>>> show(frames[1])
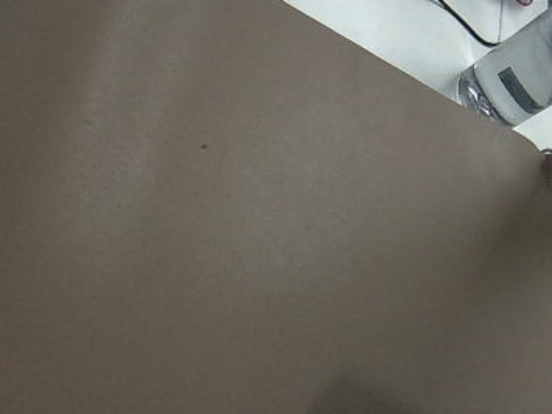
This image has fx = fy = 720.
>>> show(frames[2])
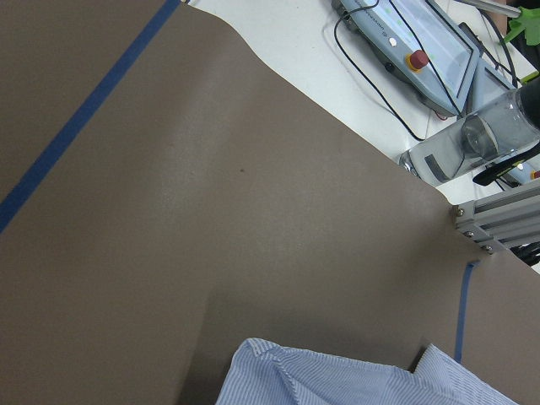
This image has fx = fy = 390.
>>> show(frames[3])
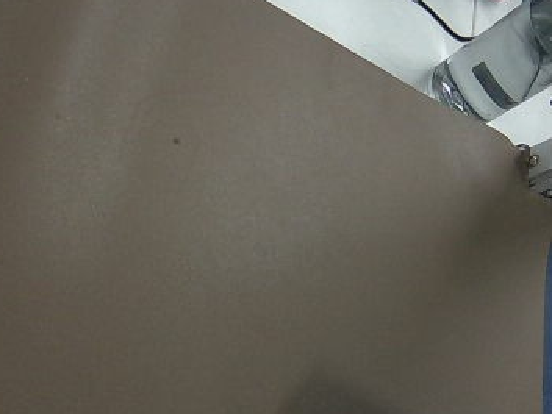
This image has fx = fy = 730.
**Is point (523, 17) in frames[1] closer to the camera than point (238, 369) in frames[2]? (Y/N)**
N

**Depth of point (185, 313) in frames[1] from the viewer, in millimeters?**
341 mm

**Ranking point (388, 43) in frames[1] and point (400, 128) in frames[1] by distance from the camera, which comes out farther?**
point (388, 43) in frames[1]

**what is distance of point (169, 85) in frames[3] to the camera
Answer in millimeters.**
380 mm

